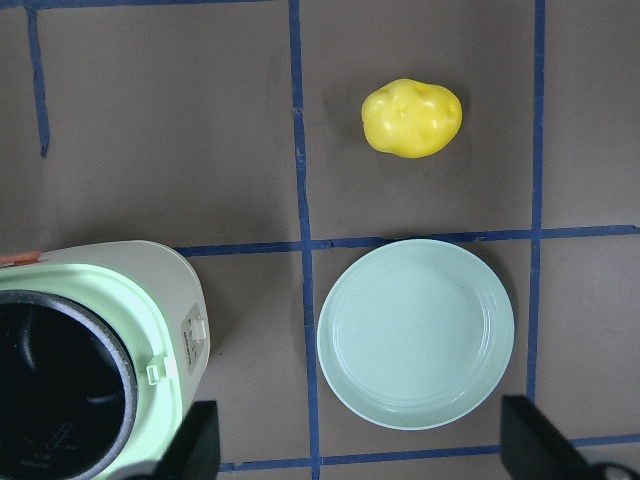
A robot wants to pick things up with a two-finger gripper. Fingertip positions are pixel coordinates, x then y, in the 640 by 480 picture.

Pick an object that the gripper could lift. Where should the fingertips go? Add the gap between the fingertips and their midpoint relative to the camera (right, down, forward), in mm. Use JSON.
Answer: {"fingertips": [[398, 168], [416, 73]], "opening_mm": 89, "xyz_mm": [77, -110, 440]}

